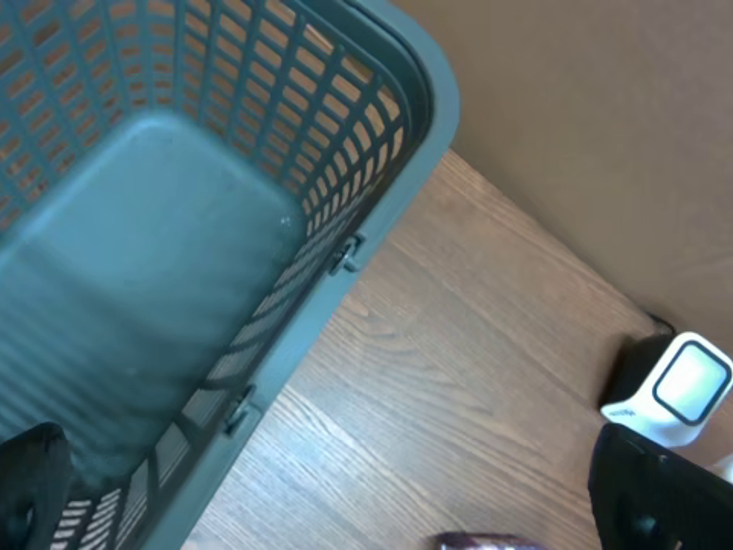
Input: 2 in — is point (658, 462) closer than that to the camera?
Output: no
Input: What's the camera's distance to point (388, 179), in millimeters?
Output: 308 mm
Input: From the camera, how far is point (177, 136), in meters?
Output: 0.522 m
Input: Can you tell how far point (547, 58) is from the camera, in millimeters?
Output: 531 mm
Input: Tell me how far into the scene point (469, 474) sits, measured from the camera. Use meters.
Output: 0.563 m
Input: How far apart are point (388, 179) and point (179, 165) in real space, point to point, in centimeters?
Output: 30.3 cm
